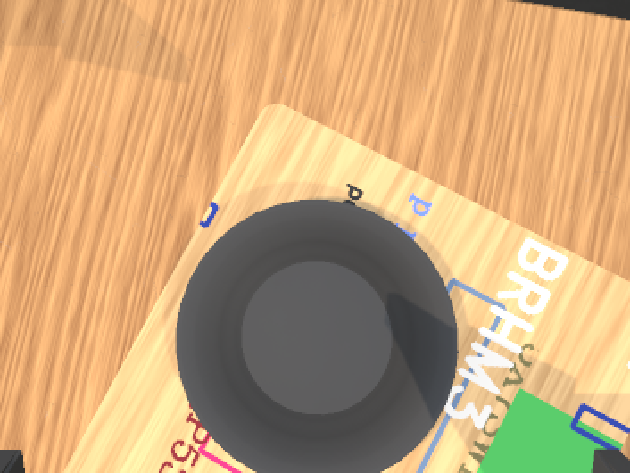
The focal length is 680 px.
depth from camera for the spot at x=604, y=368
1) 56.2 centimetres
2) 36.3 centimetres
2)
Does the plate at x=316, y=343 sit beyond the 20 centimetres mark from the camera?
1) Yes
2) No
1)
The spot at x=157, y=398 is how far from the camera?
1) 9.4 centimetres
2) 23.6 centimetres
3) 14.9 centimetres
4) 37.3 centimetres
4)
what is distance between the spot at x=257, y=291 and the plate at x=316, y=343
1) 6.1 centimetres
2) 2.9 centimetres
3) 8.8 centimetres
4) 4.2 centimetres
4)
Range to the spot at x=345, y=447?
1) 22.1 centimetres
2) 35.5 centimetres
2)
